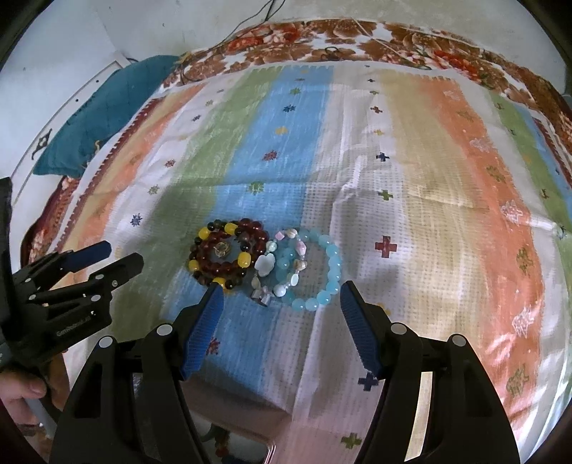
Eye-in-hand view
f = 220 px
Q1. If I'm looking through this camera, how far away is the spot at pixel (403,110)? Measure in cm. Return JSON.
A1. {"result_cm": 27.1}

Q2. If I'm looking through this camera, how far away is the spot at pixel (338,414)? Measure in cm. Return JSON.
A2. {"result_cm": 12.4}

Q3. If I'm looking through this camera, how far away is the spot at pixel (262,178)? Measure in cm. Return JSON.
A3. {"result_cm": 25.5}

